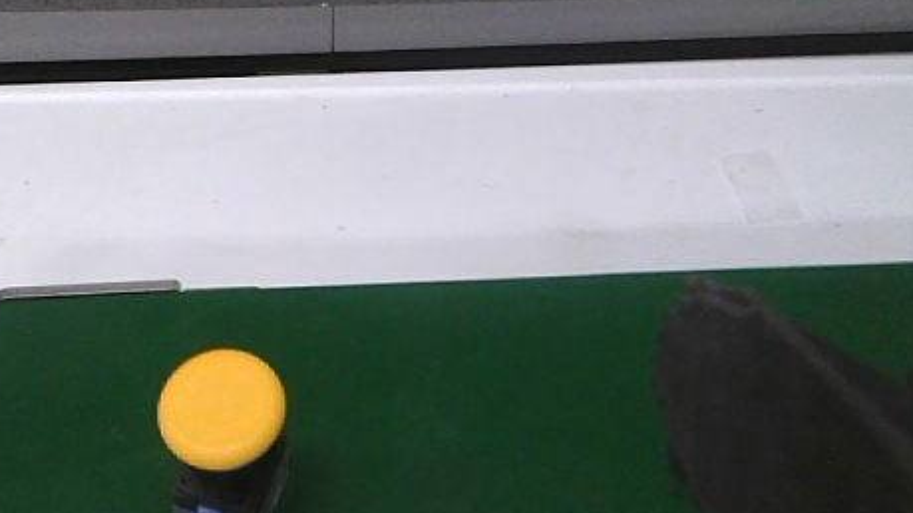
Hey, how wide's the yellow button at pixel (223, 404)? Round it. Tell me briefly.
I'd estimate 0.04 metres.
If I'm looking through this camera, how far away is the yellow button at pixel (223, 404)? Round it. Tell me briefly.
Depth: 0.29 metres.
